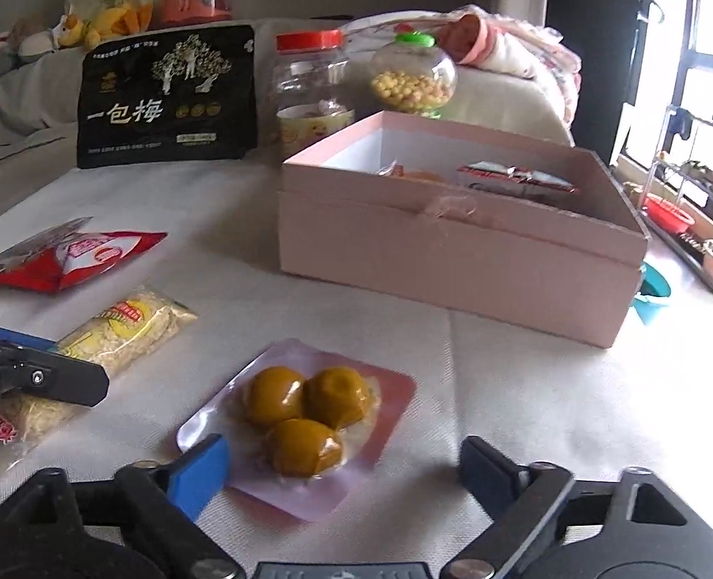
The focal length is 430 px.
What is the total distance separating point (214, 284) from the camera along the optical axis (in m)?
0.252

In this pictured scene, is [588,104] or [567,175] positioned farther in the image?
[588,104]

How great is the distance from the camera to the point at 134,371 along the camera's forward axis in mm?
187

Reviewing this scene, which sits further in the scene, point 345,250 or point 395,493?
point 345,250

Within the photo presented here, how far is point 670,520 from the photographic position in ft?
0.193

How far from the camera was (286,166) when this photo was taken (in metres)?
0.228

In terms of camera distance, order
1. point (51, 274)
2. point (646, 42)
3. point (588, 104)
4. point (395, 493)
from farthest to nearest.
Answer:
point (646, 42), point (588, 104), point (51, 274), point (395, 493)

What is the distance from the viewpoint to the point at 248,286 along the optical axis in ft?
0.828

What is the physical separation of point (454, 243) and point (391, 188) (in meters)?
0.042

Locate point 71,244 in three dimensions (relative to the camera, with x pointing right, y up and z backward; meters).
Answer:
(-0.188, 0.035, -0.246)

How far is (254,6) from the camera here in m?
1.063

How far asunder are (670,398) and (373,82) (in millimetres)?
368

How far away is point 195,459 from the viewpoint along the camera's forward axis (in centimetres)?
10.1

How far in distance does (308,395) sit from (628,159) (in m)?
3.564

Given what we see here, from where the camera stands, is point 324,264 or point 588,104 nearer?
point 324,264

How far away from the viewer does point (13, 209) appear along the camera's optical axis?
375 millimetres

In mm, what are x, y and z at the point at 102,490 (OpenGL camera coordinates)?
(-53, -41, -73)

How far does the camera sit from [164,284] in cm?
25.1

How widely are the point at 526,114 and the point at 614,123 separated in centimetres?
71.3

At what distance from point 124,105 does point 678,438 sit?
60.6 cm

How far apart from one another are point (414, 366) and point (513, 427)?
0.177 ft

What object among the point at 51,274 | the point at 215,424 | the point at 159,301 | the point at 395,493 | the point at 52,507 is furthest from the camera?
the point at 51,274

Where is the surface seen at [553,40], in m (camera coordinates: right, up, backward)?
(0.272, 0.354, -0.491)
